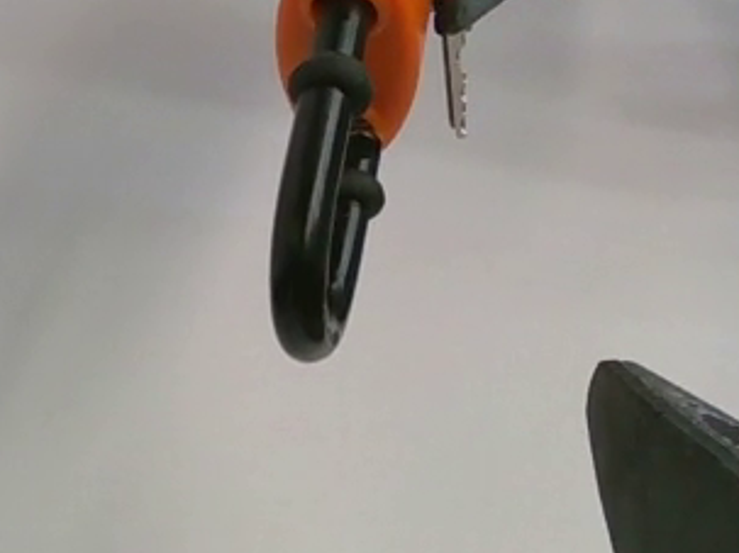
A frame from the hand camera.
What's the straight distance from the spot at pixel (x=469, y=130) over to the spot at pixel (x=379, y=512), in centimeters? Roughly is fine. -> 18
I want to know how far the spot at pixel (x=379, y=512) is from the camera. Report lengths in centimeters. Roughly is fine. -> 34
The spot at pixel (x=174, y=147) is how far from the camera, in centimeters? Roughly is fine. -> 43
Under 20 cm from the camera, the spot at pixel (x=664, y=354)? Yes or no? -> no
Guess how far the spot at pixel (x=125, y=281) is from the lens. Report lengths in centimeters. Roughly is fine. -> 39
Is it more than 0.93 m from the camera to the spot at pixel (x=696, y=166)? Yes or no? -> no
